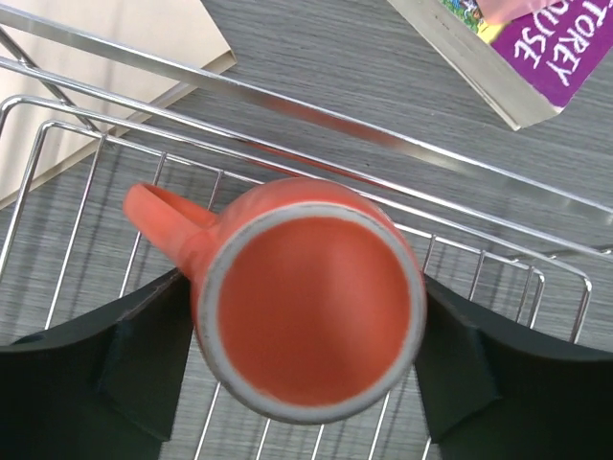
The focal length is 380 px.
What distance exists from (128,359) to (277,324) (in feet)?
0.118

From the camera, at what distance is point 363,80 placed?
0.733 ft

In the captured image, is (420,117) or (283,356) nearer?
(283,356)

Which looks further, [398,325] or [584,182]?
[584,182]

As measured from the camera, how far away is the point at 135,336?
0.299ft

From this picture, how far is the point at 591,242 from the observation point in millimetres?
243

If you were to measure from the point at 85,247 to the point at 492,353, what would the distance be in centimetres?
21.0

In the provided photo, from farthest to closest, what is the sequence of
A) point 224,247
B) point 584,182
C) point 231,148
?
point 584,182
point 231,148
point 224,247

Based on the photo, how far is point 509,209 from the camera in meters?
0.236

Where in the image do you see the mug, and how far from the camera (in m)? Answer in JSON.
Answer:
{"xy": [311, 297], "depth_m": 0.097}

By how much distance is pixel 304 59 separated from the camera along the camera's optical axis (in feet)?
0.719

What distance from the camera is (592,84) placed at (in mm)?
240

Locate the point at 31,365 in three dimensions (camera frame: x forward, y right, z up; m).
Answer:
(0.057, -0.043, -0.021)

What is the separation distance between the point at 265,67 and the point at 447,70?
111mm

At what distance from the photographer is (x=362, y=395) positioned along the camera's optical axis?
0.323 feet

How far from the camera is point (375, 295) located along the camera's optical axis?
99mm

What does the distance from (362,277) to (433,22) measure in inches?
7.16

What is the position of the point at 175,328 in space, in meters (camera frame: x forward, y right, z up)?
(0.118, -0.042, -0.031)
